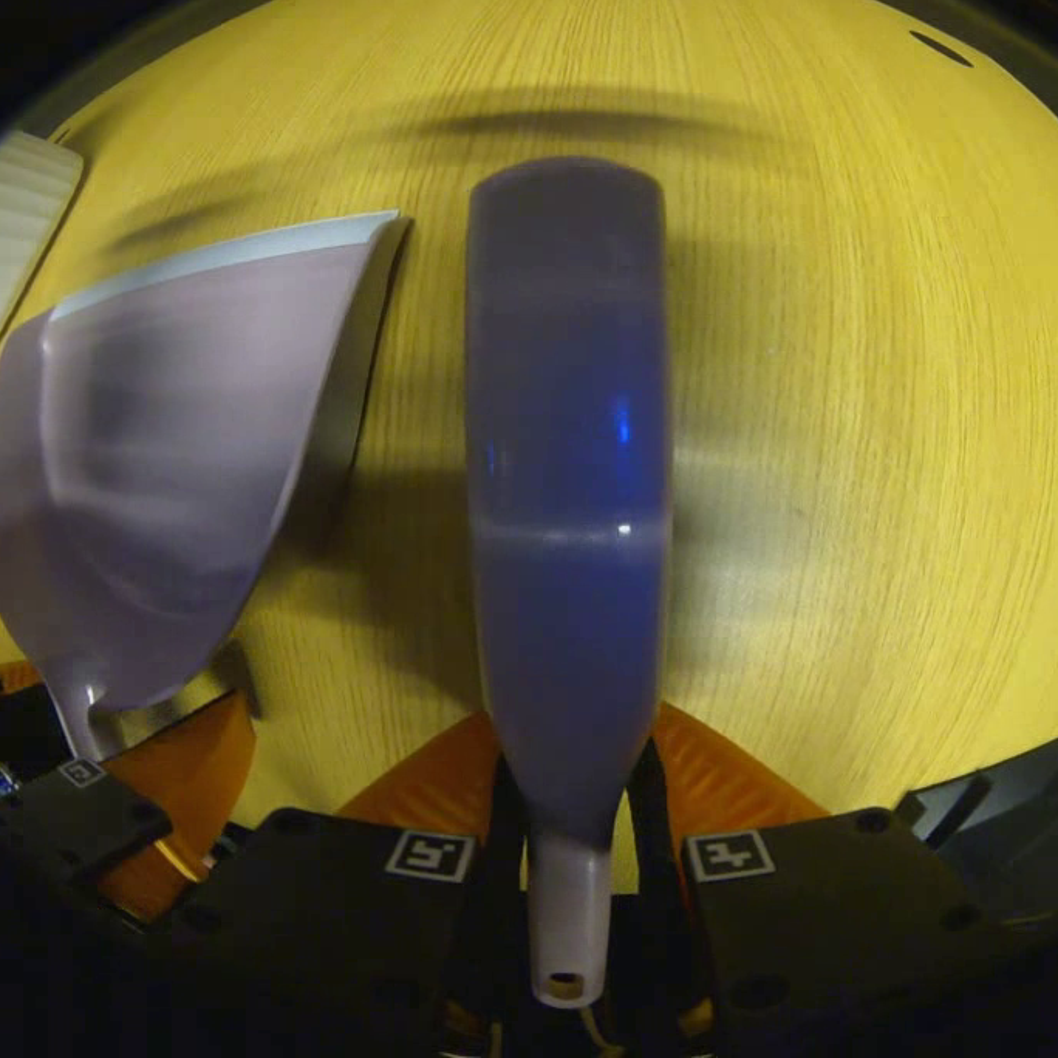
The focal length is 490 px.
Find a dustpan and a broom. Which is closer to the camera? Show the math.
Dustpan: pixel (166, 455), depth ≈ 13.3 cm
Broom: pixel (568, 455), depth ≈ 7.9 cm
Compare the depths: 7.9 < 13.3
Closer to the camera: broom
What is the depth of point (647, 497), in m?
0.084
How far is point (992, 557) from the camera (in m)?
0.135
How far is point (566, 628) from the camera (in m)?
0.084
